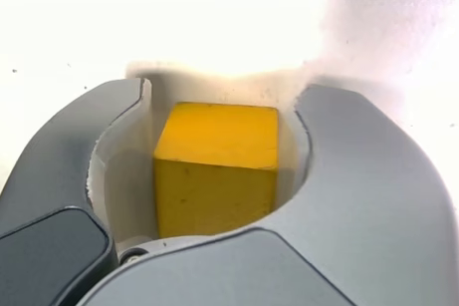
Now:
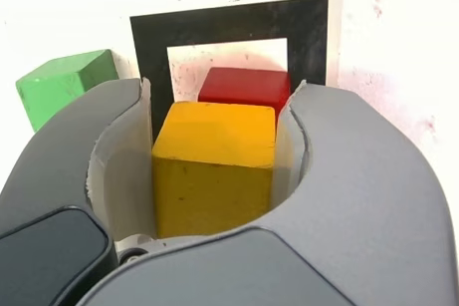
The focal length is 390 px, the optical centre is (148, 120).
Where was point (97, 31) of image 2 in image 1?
out of view
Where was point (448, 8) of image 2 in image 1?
out of view
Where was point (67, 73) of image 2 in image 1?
out of view
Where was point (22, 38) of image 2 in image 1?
out of view
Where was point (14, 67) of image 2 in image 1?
out of view
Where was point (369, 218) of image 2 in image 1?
on the gripper
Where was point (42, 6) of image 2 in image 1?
out of view
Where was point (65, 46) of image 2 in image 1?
out of view
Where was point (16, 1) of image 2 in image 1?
out of view
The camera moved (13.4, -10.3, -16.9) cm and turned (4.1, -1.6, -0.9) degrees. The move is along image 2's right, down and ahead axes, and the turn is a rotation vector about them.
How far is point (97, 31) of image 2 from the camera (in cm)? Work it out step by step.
Same point in image 1: out of view, so can't triangulate
Depth by eye ≈ 21.9 cm
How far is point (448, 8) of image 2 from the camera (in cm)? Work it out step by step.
Same point in image 1: out of view, so can't triangulate
Depth by eye ≈ 16.6 cm
